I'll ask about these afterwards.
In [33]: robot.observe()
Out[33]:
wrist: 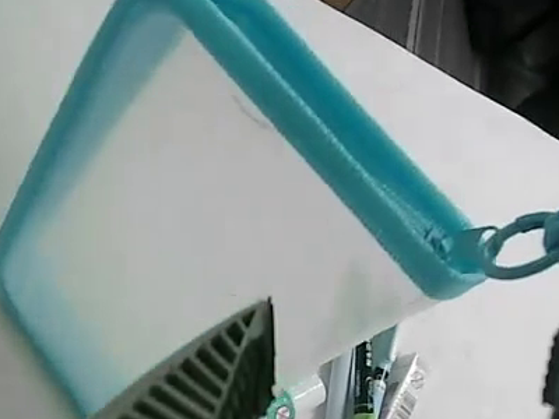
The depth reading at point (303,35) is fifty-two centimetres.
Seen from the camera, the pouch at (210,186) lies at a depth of twenty-one centimetres.
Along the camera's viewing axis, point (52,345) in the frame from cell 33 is thirty-one centimetres out.
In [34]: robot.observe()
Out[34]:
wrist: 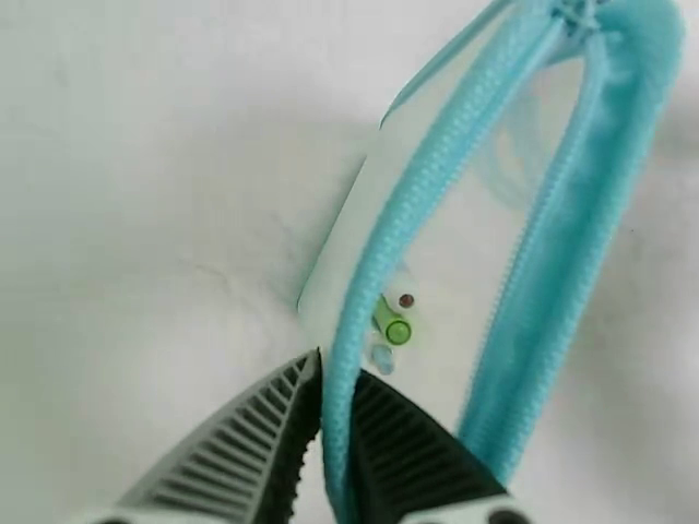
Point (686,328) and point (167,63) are thirty-six centimetres apart.
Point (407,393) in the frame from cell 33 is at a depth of forty centimetres.
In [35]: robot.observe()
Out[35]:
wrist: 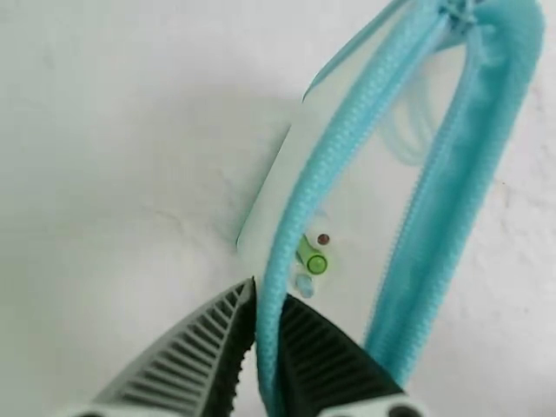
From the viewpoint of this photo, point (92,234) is thirty-one centimetres away.
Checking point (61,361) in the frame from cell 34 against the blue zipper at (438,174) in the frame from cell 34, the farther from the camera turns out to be point (61,361) in the frame from cell 34.
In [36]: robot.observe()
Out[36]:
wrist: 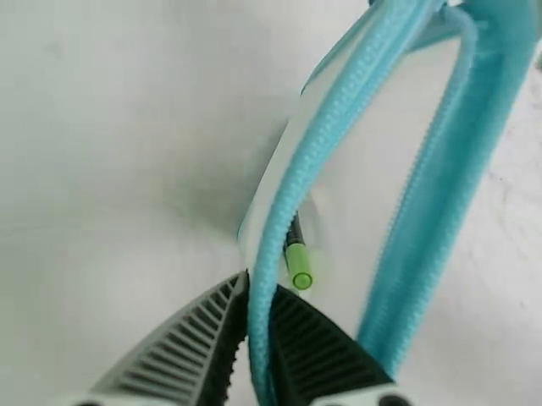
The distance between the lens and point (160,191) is thirty-one centimetres.
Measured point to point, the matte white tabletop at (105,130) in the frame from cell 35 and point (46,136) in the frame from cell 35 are five centimetres apart.
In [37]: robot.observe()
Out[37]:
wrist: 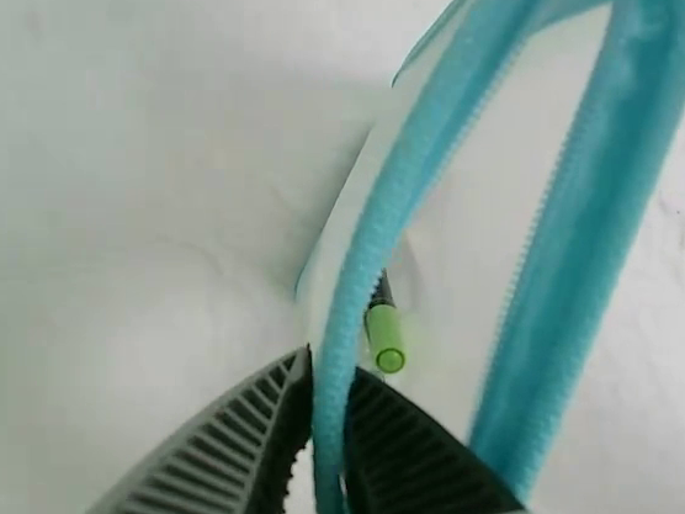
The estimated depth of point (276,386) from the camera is twelve centimetres.
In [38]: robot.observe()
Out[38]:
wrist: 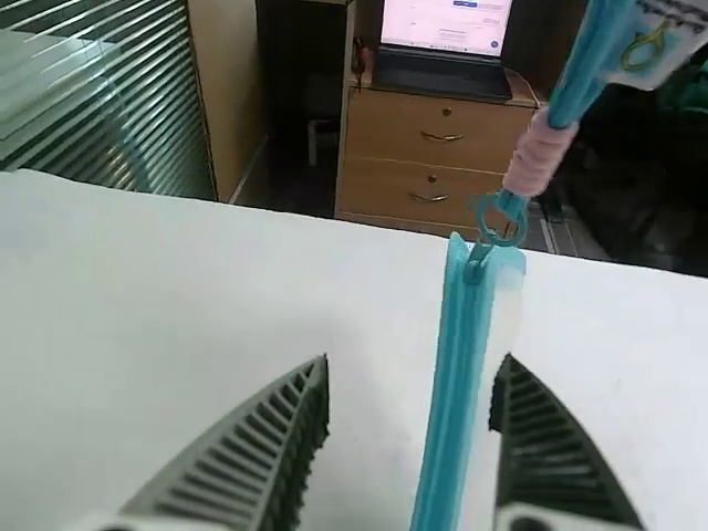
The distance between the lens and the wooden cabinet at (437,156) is one hundred forty-five centimetres.
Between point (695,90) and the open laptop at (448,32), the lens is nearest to the open laptop at (448,32).
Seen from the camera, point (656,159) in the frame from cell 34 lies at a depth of twenty-nine centimetres.
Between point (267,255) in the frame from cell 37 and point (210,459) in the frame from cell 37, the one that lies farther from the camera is point (267,255) in the frame from cell 37.
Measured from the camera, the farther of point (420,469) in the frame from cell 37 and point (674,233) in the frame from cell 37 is point (674,233) in the frame from cell 37.
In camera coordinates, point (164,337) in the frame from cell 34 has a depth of thirty centimetres.
